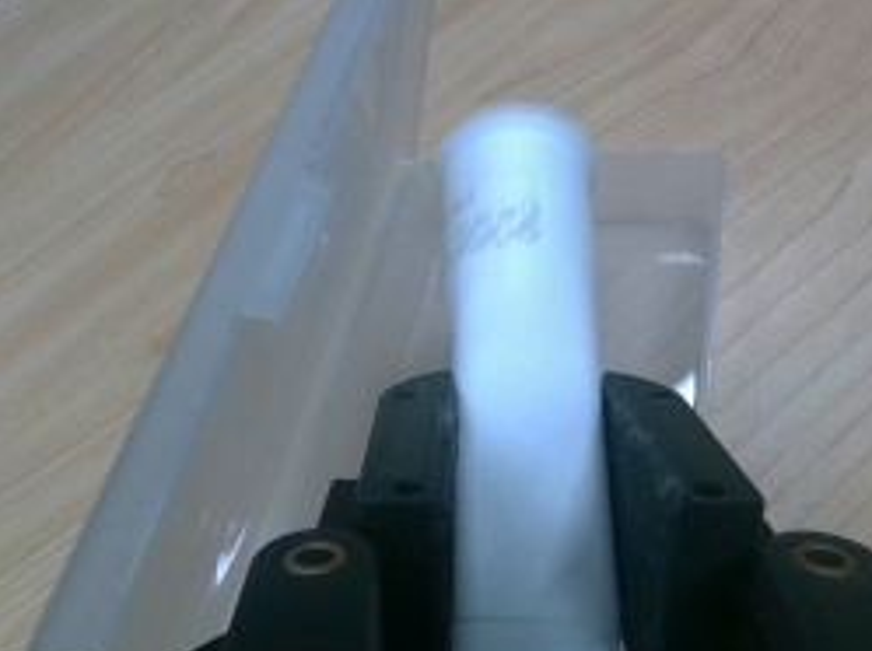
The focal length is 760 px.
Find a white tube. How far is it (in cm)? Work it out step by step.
Pixel: (520, 379)
Opposite edges: (461, 425), (601, 422)
Apparent size = sqrt((601 - 461)**2 + (425 - 422)**2) = 140 px
Real size ~ 1.8 cm
Depth = focal length * real size / apparent size = 760 * 1.8 / 140 = 9.8 cm
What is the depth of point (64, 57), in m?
0.29
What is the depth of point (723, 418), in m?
0.15
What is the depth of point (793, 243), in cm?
16.7
